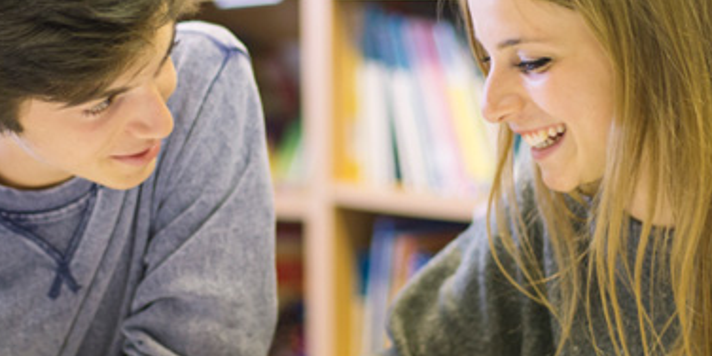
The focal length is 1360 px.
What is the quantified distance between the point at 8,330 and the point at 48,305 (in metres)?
0.04

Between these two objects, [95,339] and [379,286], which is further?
[379,286]

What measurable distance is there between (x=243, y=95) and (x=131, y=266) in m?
0.20

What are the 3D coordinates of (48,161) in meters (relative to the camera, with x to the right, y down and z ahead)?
(-0.27, -0.01, 1.20)

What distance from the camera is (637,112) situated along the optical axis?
109 centimetres

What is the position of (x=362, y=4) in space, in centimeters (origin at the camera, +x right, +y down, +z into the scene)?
(1, -31, 243)

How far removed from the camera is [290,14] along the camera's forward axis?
2824 mm

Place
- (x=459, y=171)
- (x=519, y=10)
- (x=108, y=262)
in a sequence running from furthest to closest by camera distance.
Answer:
(x=459, y=171)
(x=108, y=262)
(x=519, y=10)

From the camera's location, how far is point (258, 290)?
1293 millimetres

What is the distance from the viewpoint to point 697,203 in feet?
3.59

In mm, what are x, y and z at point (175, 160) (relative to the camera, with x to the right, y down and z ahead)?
(-173, -17, 1303)

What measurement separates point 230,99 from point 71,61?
280 mm

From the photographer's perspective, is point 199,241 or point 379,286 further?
point 379,286

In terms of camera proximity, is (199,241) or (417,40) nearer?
(199,241)

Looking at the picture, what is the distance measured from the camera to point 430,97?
7.65ft

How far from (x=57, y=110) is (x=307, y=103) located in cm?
134

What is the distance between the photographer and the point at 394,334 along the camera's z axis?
1.28 meters

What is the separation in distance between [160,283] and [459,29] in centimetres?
115

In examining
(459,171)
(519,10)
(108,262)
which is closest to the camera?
(519,10)

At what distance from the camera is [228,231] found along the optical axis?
4.22 feet

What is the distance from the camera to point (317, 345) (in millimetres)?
2478

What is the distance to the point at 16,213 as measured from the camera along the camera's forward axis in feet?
4.11
